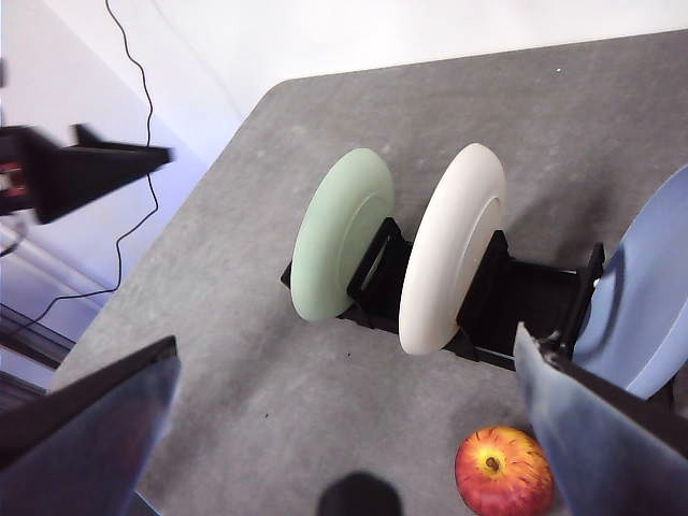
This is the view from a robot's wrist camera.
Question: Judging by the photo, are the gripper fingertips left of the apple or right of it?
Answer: left

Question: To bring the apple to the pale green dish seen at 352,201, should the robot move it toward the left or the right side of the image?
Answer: left

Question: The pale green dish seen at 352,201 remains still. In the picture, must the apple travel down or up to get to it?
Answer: up

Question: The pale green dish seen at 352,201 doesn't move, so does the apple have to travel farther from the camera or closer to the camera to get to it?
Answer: farther

